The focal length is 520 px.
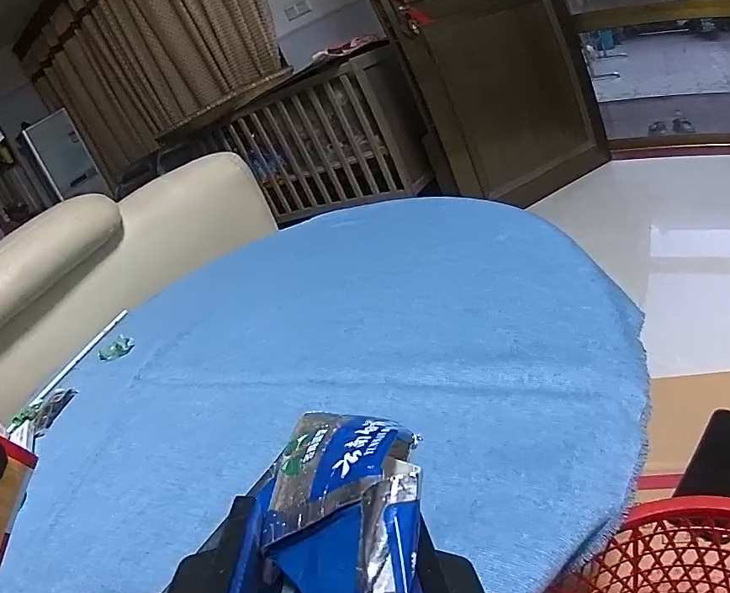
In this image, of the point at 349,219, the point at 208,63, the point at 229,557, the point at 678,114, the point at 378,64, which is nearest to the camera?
the point at 229,557

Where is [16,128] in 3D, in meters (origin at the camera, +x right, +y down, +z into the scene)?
(-3.146, -1.704, 3.846)

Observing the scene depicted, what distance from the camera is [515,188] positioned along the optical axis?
2.083 m

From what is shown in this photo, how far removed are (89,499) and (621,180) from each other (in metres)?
2.290

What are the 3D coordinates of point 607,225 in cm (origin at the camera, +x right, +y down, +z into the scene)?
(90.4, -28.6, 177.7)

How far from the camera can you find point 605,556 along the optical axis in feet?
0.878

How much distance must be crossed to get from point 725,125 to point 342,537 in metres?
2.914

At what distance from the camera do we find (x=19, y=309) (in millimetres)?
751

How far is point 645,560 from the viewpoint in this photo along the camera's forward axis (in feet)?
0.879

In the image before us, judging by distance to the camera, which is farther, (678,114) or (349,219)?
(678,114)

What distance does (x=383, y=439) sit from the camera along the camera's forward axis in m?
0.110

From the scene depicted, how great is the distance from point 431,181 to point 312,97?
2.148 ft

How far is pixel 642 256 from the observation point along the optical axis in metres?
1.520

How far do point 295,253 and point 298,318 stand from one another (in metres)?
0.220

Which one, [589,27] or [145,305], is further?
[589,27]

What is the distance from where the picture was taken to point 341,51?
2.115 meters

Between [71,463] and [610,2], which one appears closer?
[71,463]

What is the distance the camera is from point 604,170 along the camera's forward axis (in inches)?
87.39

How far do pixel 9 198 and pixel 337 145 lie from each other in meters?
3.413

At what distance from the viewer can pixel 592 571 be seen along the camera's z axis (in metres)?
0.268

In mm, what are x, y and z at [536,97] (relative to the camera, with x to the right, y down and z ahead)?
(742, -870, 2032)

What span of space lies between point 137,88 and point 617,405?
13.165ft

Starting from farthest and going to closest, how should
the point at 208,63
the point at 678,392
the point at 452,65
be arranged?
the point at 208,63, the point at 452,65, the point at 678,392
